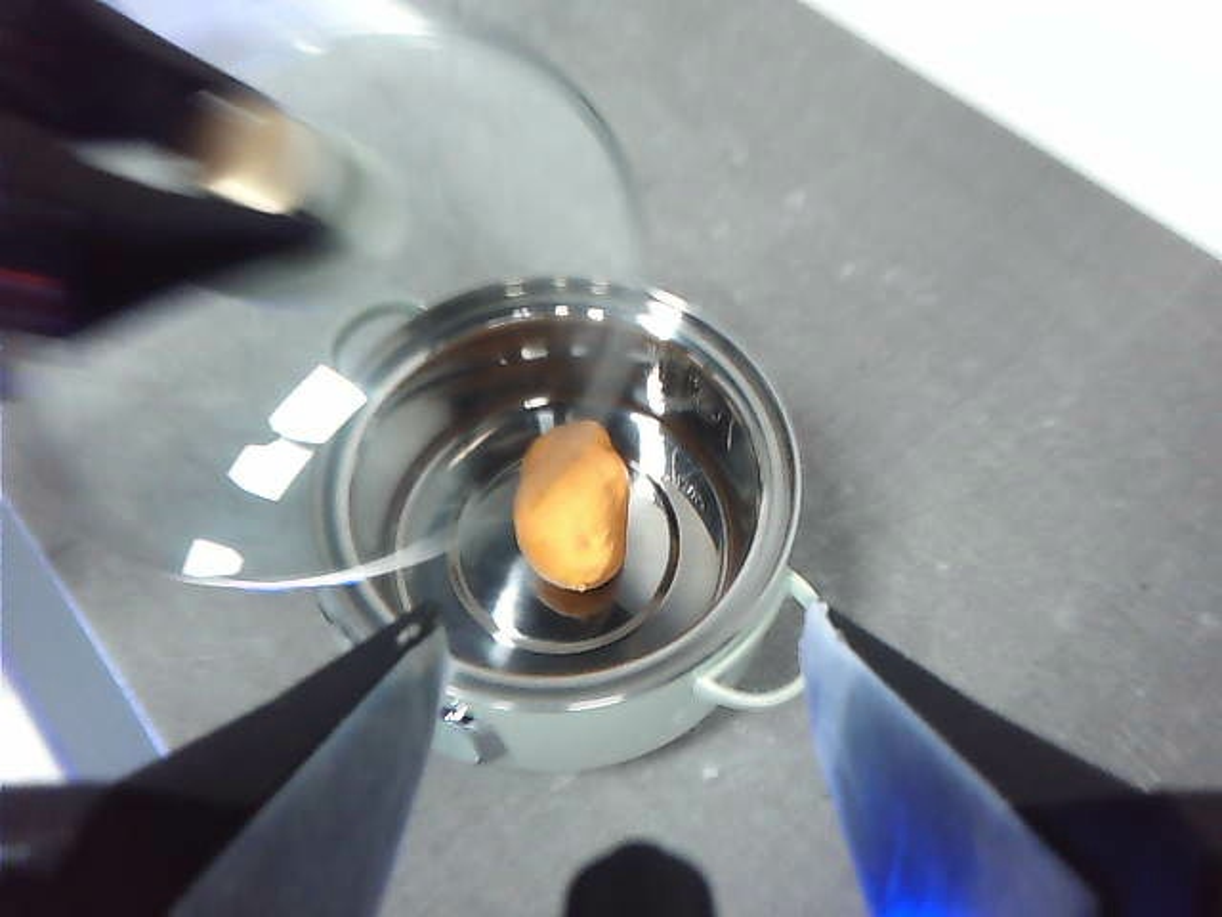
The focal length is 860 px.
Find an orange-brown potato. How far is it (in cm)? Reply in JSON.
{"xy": [573, 503], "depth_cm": 44.0}
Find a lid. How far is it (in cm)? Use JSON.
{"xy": [459, 172], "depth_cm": 70.8}
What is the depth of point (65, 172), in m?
0.200
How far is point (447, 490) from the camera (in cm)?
51.6
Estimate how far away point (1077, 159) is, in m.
0.707
